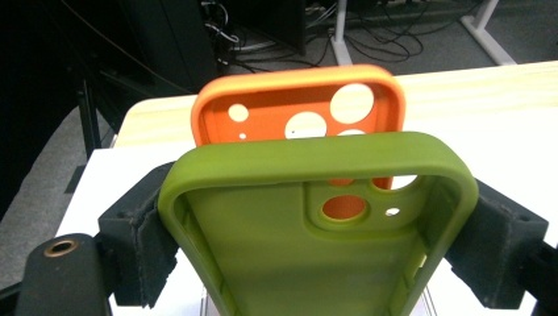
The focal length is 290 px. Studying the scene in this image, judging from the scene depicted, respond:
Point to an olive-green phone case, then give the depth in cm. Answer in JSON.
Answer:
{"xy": [263, 257], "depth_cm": 9.0}

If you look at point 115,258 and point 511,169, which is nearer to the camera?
point 115,258

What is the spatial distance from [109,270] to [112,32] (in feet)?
3.976

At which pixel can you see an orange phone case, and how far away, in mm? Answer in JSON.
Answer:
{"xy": [277, 107], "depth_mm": 87}

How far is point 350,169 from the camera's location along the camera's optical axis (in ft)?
0.204

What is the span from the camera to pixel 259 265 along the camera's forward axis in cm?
9.3

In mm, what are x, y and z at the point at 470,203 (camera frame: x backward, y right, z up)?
(-68, 46, -11)

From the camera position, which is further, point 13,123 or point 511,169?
point 13,123

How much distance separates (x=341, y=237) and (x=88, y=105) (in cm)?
119.1

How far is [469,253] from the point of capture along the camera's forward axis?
75mm

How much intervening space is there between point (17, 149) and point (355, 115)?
3.914 feet

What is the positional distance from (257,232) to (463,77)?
0.368 m

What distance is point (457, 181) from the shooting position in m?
0.064

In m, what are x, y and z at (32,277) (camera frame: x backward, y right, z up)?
(-0.054, -0.047, -0.023)

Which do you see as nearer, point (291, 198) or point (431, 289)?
point (291, 198)

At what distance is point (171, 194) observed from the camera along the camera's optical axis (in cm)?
6.6

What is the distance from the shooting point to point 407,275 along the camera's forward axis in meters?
0.094

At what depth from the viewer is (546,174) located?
23.3 cm

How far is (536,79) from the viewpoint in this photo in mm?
332
